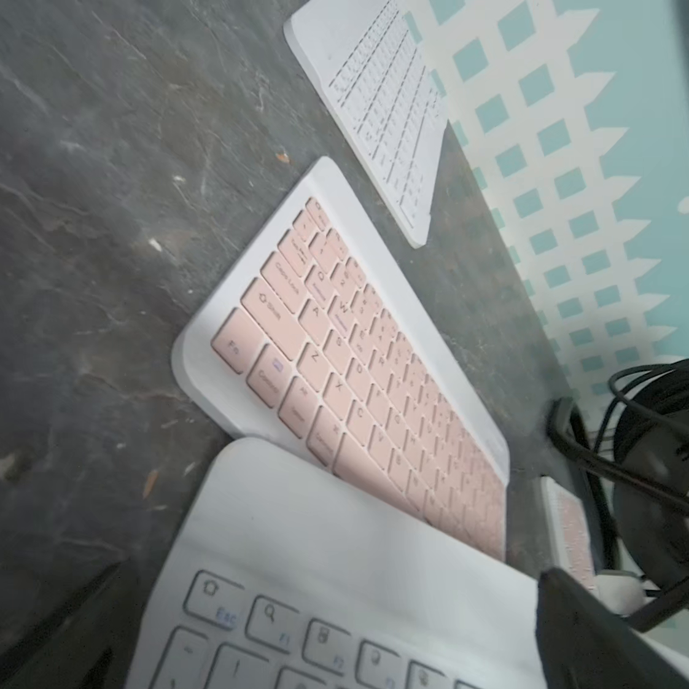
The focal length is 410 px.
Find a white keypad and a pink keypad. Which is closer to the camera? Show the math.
White keypad: pixel (215, 602), depth ≈ 11.0 cm
Pink keypad: pixel (322, 354), depth ≈ 17.1 cm
Depths: 11.0 < 17.1
Closer: white keypad
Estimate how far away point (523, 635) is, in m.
0.175
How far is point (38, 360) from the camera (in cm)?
9.4
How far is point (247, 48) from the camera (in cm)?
18.8
